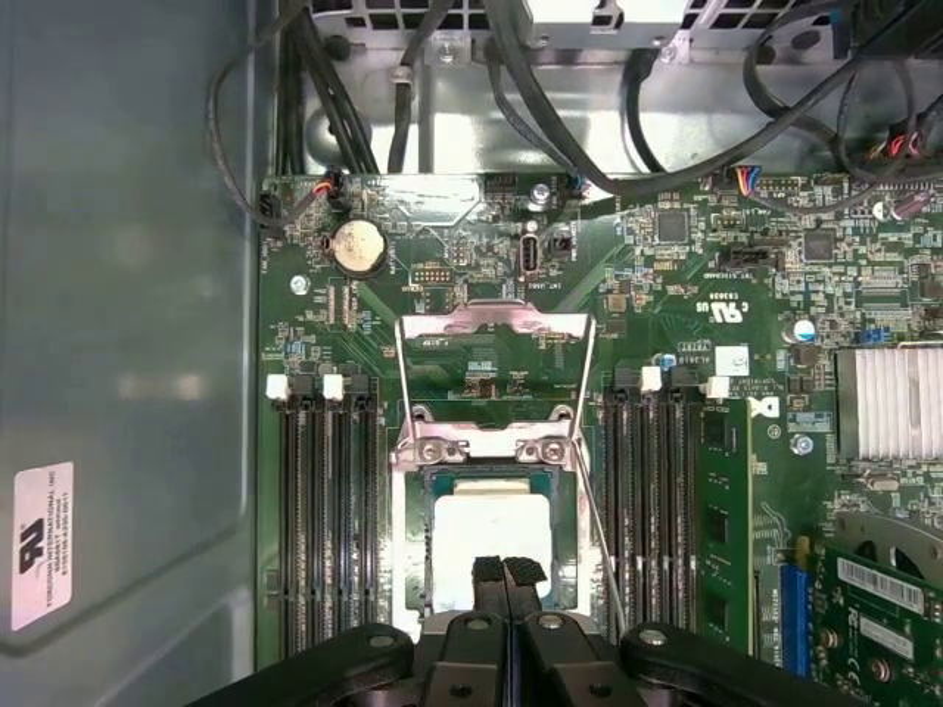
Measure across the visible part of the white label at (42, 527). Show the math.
Physical span: about 3.0 cm
Opposite edges: (41, 616), (44, 468)
Span in the image = sqrt((44 - 41)^2 + (616 - 468)^2) = 148 px
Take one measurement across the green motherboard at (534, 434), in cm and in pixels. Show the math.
Physical span: about 22.7 cm
Opposite edges: (260, 428), (848, 442)
Span in the image = sqrt((848 - 260)^2 + (442 - 428)^2) = 588 px
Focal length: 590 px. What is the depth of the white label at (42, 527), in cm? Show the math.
Depth = focal length * physical span / span in the image = 590 * 3.0 / 148 = 12.0 cm
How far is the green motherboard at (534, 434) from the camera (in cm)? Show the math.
Depth = focal length * physical span / span in the image = 590 * 22.7 / 588 = 22.8 cm
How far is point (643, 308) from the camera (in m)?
0.228
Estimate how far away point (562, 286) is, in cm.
22.9
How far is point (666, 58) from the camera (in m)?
0.245
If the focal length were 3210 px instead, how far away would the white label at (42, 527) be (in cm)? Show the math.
Depth = focal length * physical span / span in the image = 3210 * 3.0 / 148 = 65.1 cm
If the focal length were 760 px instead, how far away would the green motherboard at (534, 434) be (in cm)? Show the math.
Depth = focal length * physical span / span in the image = 760 * 22.7 / 588 = 29.3 cm
